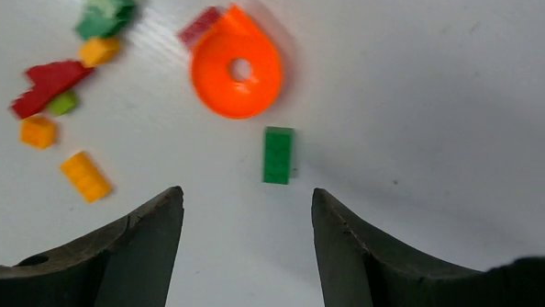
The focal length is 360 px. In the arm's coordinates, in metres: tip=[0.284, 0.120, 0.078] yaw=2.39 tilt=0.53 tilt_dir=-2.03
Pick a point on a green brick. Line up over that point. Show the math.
Green brick: pixel (279, 138)
Where the gripper would land: (267, 146)
Gap right in the image: about 0.007 m
Gap up in the image: about 0.005 m
Image right, in the arm's axes = (cos(yaw), sin(yaw)) = (cos(2.39), sin(2.39)) = (-0.731, 0.683)
Image up, in the arm's axes = (-sin(yaw), cos(yaw)) = (-0.683, -0.731)
Move = gap right * image right + gap up * image up = 0.007 * (-0.731, 0.683) + 0.005 * (-0.683, -0.731) = (-0.009, 0.001) m
Target = tip + move = (0.284, 0.120) + (-0.009, 0.001) = (0.275, 0.121) m
Distance to move = sqrt((-0.009)^2 + 0.001^2) = 0.009 m
Lined up before the move (within 0.02 m)? 0.009 < 0.02, so yes
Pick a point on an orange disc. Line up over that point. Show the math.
Orange disc: pixel (236, 99)
Where the gripper would land: (267, 146)
Gap right in the image: about -0.015 m
Gap up in the image: about 0.027 m
Image right, in the arm's axes = (cos(yaw), sin(yaw)) = (cos(2.39), sin(2.39)) = (-0.731, 0.683)
Image up, in the arm's axes = (-sin(yaw), cos(yaw)) = (-0.683, -0.731)
Move = gap right * image right + gap up * image up = -0.015 * (-0.731, 0.683) + 0.027 * (-0.683, -0.731) = (-0.007, -0.030) m
Target = tip + move = (0.284, 0.120) + (-0.007, -0.030) = (0.277, 0.090) m
Distance to move = sqrt((-0.007)^2 + (-0.030)^2) = 0.031 m
Lined up before the move (within 0.02 m)? 0.031 >= 0.02, so no
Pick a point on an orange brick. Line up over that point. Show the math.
Orange brick: pixel (38, 130)
Where the gripper would land: (267, 146)
Gap right in the image: about -0.144 m
Gap up in the image: about 0.002 m
Image right, in the arm's axes = (cos(yaw), sin(yaw)) = (cos(2.39), sin(2.39)) = (-0.731, 0.683)
Image up, in the arm's axes = (-sin(yaw), cos(yaw)) = (-0.683, -0.731)
Move = gap right * image right + gap up * image up = -0.144 * (-0.731, 0.683) + 0.002 * (-0.683, -0.731) = (0.104, -0.100) m
Target = tip + move = (0.284, 0.120) + (0.104, -0.100) = (0.388, 0.020) m
Distance to move = sqrt(0.104^2 + (-0.100)^2) = 0.144 m
Lined up before the move (within 0.02 m)? 0.144 >= 0.02, so no
